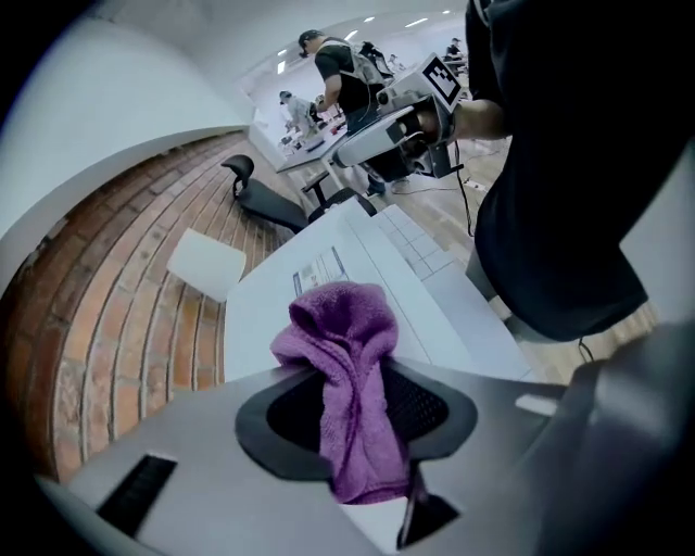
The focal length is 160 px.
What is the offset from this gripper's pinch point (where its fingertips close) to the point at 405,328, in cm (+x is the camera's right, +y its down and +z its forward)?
(3.6, -1.2, 1.3)

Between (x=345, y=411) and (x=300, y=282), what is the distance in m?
0.147

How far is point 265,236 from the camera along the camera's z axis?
2.984ft

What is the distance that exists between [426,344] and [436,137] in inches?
8.68

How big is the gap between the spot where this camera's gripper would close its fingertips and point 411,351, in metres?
0.038

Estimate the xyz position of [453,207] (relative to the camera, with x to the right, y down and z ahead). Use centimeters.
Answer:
(90.8, -60.4, 124.3)

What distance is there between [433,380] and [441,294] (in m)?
0.322

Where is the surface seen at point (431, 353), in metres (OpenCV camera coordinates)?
(0.060, 0.056, 0.107)

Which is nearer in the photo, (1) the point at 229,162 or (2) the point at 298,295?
(2) the point at 298,295

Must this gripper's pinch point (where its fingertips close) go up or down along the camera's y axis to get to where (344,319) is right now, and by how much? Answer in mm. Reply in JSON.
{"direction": "up", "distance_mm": 26}

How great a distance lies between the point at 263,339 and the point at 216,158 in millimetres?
1328

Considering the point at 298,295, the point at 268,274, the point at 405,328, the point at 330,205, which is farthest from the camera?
the point at 330,205

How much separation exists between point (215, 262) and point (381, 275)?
408 millimetres

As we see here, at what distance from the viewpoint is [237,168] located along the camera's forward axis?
2.064ft

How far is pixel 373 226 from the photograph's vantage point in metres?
0.186

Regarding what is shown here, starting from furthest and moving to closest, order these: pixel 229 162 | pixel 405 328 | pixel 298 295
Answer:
pixel 229 162 > pixel 298 295 > pixel 405 328

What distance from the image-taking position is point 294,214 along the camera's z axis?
3.429 feet

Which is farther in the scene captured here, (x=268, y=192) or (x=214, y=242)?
(x=268, y=192)

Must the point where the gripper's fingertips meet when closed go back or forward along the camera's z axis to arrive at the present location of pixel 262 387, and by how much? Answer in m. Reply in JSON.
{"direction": "back", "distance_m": 0.050}

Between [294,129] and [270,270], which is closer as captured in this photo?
[270,270]

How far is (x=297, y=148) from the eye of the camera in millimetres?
2544

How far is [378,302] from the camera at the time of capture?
0.107 m

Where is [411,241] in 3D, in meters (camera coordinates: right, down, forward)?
(0.175, -0.100, 0.448)

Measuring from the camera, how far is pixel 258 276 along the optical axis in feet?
0.812

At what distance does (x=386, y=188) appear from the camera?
1757 mm

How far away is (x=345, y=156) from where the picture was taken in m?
0.152

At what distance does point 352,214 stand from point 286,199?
1.154 meters
